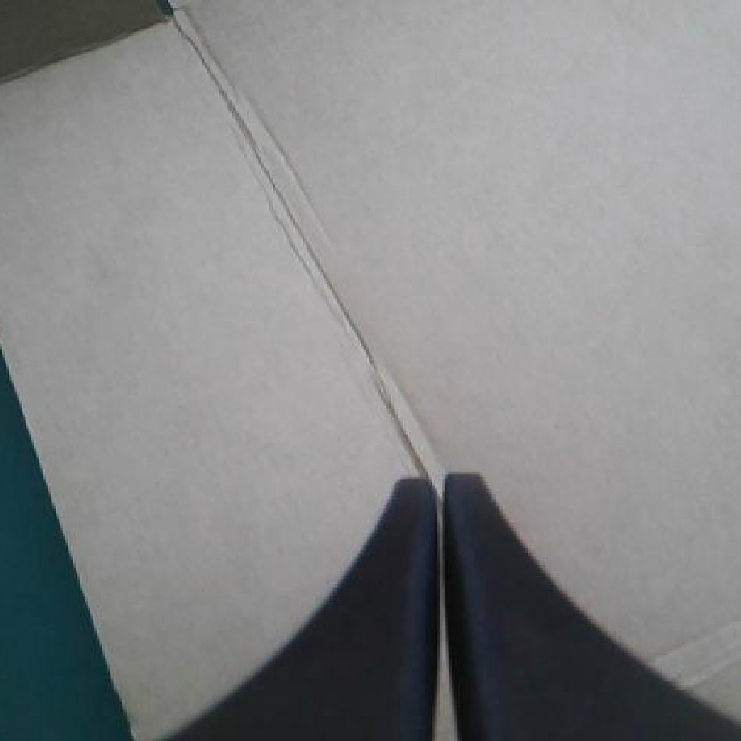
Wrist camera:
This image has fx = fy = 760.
Seen from the wrist camera, the teal-green cover seen at (23, 659) is offset from the fingertips by 12.2 cm left.
In the tool frame, the up-or-down offset from the tool line to the teal-green cover seen at (23, 659) is 10.1 cm down.
The teal-green cover seen at (23, 659) sits 23.1 cm from the camera.
